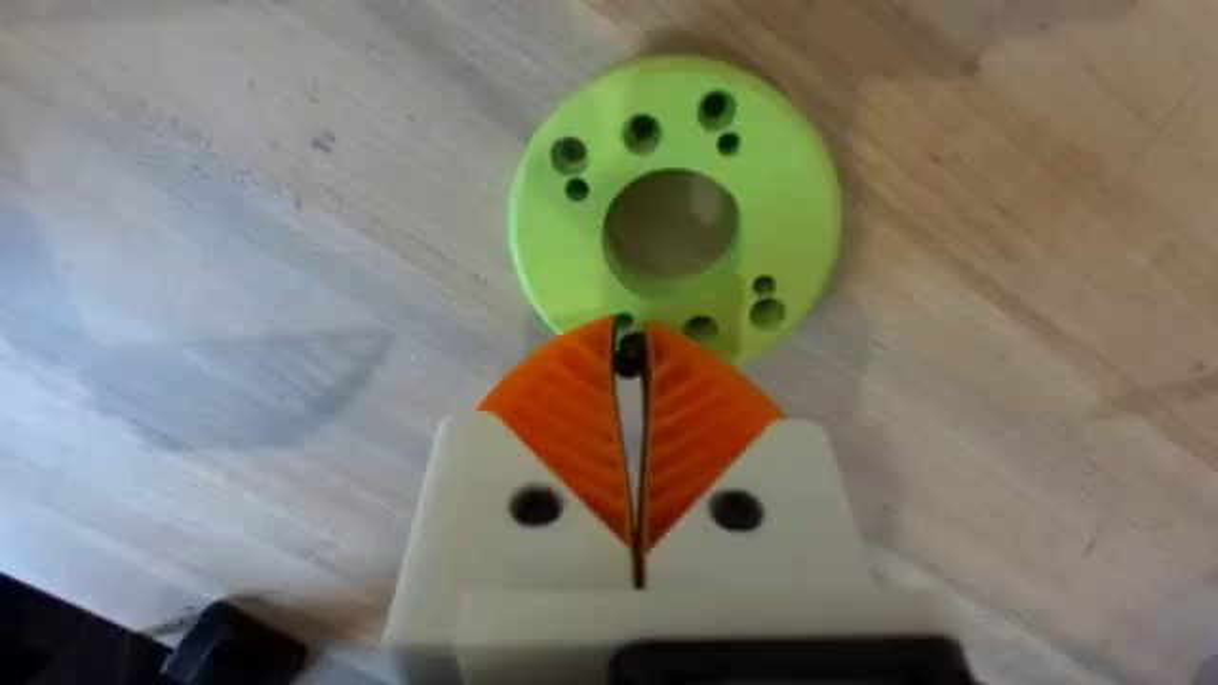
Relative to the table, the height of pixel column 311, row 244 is 0.0 cm.
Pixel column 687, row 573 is 13.3 cm above the table.
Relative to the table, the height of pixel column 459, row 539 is 12.8 cm.
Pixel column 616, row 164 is 1.9 cm above the table.
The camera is 19.9 cm above the table.
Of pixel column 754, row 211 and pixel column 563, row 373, pixel column 563, row 373 is higher.
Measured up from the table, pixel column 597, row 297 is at 2.0 cm.
